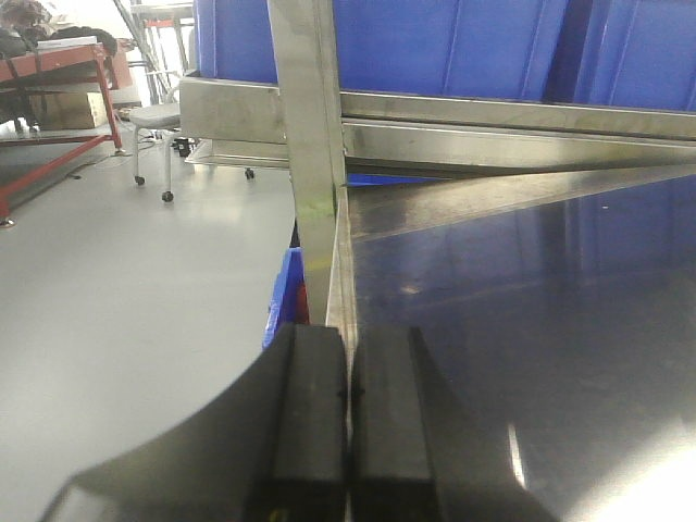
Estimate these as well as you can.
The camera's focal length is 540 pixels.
Which is closer to where the photo was taken from, pixel (258, 159) or pixel (687, 321)? Pixel (687, 321) is nearer the lens.
Depth of pixel (53, 277) from the viewer? Around 2074 mm.
Relative to the camera, is pixel (539, 132) farther off than pixel (144, 324)? no
